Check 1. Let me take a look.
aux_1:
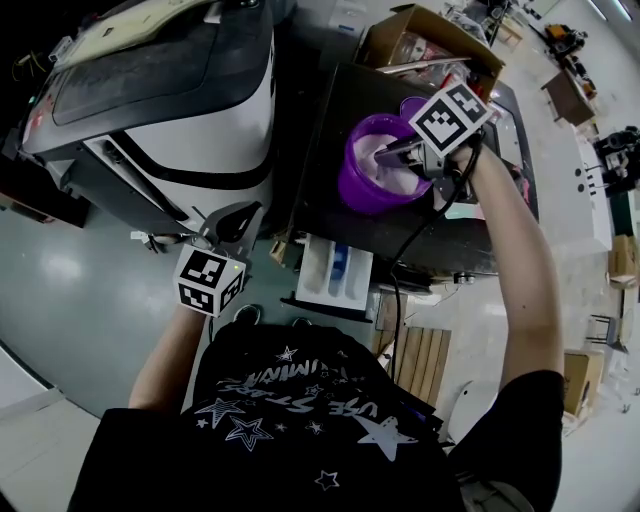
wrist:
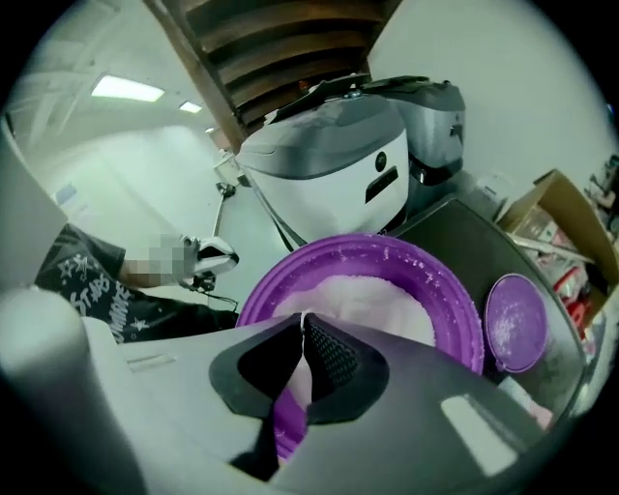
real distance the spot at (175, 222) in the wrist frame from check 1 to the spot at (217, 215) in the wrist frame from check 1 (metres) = 1.07
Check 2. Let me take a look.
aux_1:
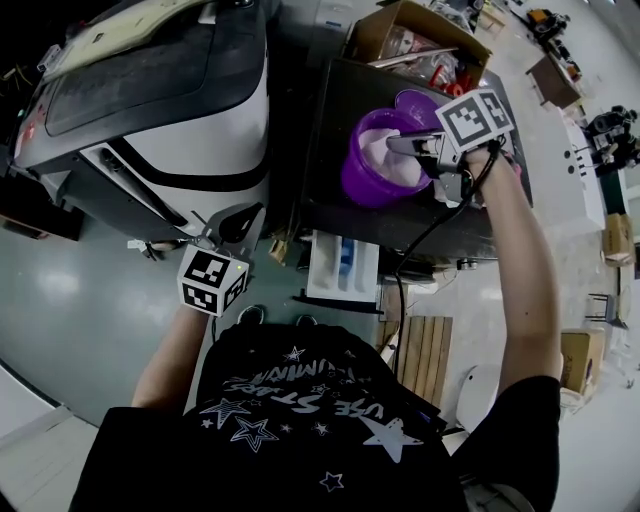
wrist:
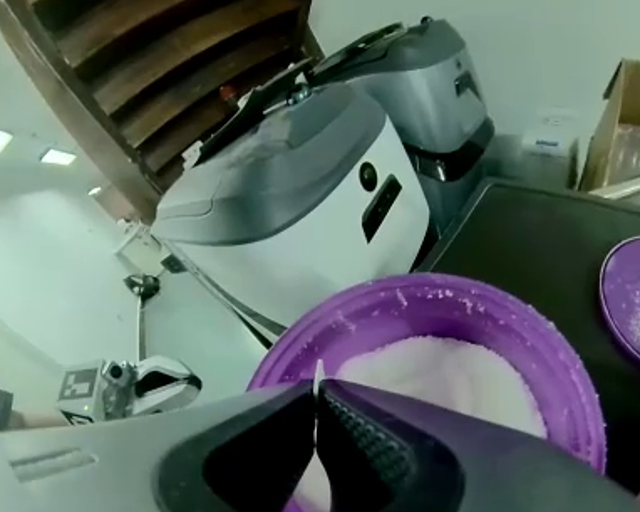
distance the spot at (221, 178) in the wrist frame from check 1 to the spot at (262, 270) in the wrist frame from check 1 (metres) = 3.14
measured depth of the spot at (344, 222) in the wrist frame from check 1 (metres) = 0.40
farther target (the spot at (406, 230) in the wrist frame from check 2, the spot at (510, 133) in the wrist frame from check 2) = spot at (510, 133) in the wrist frame from check 2
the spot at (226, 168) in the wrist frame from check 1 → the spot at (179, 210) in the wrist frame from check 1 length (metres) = 2.00
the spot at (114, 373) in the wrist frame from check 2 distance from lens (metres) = 0.26
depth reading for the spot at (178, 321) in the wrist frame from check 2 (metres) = 2.35
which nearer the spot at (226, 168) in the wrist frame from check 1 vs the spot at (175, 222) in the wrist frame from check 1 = spot at (175, 222) in the wrist frame from check 1
